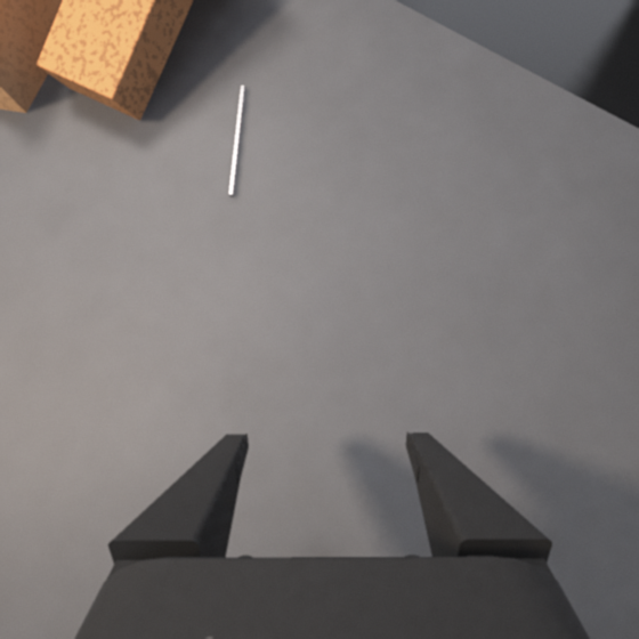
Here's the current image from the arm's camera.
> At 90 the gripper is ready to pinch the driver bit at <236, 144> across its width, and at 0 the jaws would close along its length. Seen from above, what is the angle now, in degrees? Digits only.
88
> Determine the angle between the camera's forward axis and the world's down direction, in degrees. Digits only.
17
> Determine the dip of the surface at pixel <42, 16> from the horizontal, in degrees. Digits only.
90
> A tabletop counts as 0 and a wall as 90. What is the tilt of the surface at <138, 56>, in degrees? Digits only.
89
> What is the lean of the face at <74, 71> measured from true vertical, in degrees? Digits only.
72
